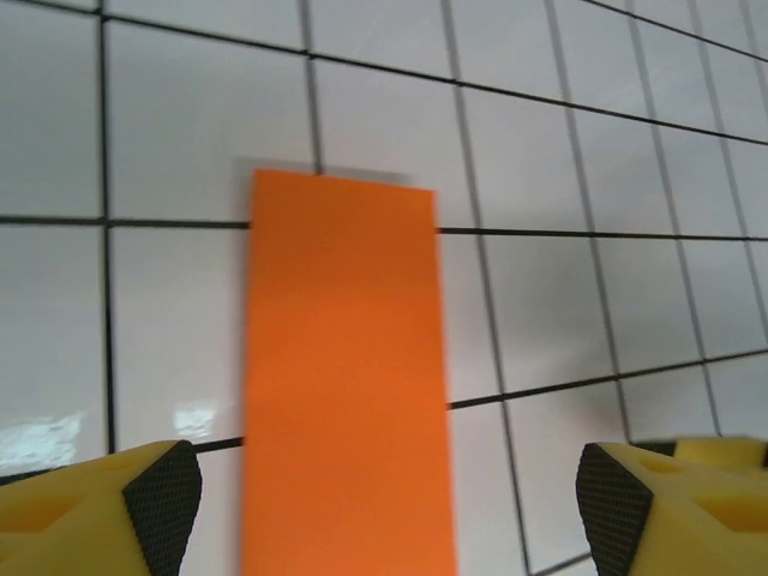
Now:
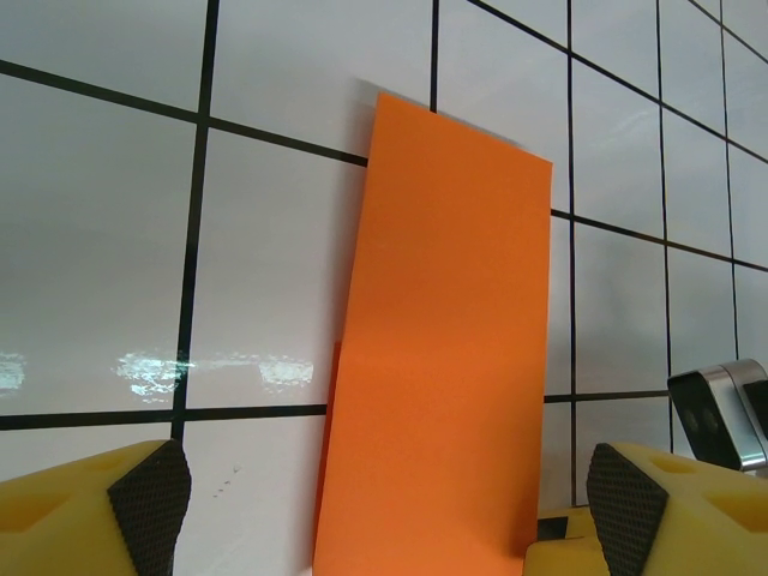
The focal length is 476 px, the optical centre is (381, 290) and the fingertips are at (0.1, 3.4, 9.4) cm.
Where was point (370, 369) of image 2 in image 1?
[277, 401]
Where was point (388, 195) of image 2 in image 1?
[277, 250]
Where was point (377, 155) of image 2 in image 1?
[258, 221]
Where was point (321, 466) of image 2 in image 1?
[245, 489]
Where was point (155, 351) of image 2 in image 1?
[80, 412]
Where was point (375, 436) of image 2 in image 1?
[289, 458]
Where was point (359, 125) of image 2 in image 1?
[247, 196]
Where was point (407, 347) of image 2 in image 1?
[312, 377]
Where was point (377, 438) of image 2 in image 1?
[292, 460]
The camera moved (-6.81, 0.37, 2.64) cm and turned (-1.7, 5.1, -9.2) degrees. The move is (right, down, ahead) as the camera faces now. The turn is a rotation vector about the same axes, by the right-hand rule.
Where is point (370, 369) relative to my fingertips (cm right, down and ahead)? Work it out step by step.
In image 1: (277, 401)
Lens distortion: small
Without the rotation = (277, 401) rotated by (1.7, -5.1, 9.2) degrees = (217, 367)
Disparity in x = 217 - 370 = -153 px
Pixels from centre = 217 - 381 = -164 px
Depth = (focal length * move right - pixels from centre * move ahead) / disparity = (476 * (-6.81) - (-164) * 2.64) / (-153) = (-3241.56 - (-432.96)) / (-153) = -2808.6 / (-153) = 18.4 cm
Right of the camera = (x - centre x) * depth / focal length = (370 - 381) * 18.4 / 476 = -0.4 cm
Down from the camera = (y - centre y) * depth / focal length = (369 - 290) * 18.4 / 476 = 3.1 cm
From the fingertips = (right, down, depth) - fingertips = (-0.4, 3.1, 18.4) - (0.1, 3.4, 9.4) = (-0.5, -0.3, 9.0) cm
If I closed now, would that point be between the fingertips? no
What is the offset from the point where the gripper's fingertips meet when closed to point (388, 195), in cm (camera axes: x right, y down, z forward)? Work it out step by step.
In image 1: (277, 250)
Lens distortion: small
Without the rotation = (277, 250) rotated by (1.7, -5.1, 9.2) degrees = (241, 215)
Disparity in x = 241 - 388 = -147 px
Pixels from centre = 241 - 381 = -140 px
Depth = (focal length * move right - pixels from centre * move ahead) / disparity = (476 * (-6.81) - (-140) * 2.64) / (-147) = (-3241.56 - (-369.6)) / (-147) = -2871.96 / (-147) = 19.5 cm
Right of the camera = (x - centre x) * depth / focal length = (388 - 381) * 19.5 / 476 = 0.3 cm
Down from the camera = (y - centre y) * depth / focal length = (195 - 290) * 19.5 / 476 = -3.9 cm
From the fingertips = (right, down, depth) - fingertips = (0.3, -3.9, 19.5) - (0.1, 3.4, 9.4) = (0.2, -7.3, 10.1) cm
If I closed now, would that point be between the fingertips? no
